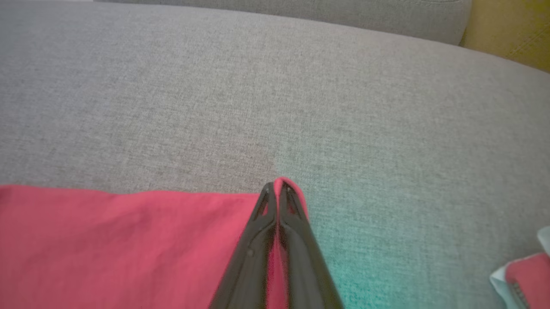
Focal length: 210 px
[request] What is the true 3D distance from the spot at <172, 248> to the spot at <474, 168> (inches)?
[reply] 6.7 in.
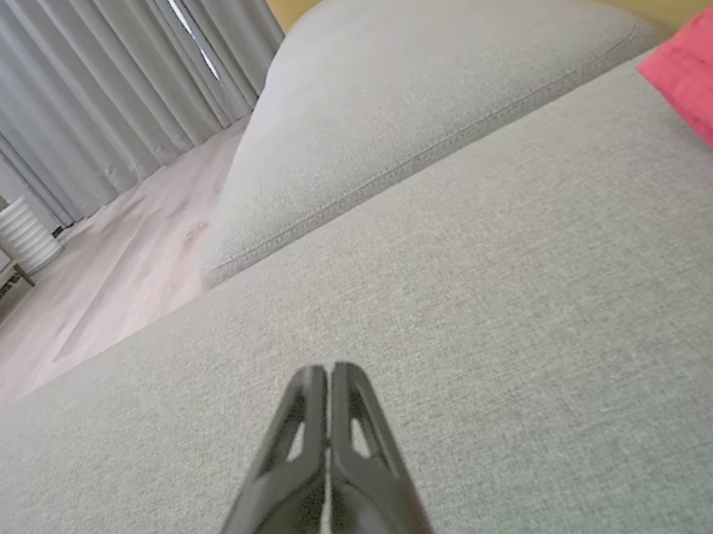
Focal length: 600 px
[request] What is the true 3D distance from the spot at <124, 125> to the spot at <53, 341> (inches)?
[reply] 82.6 in.
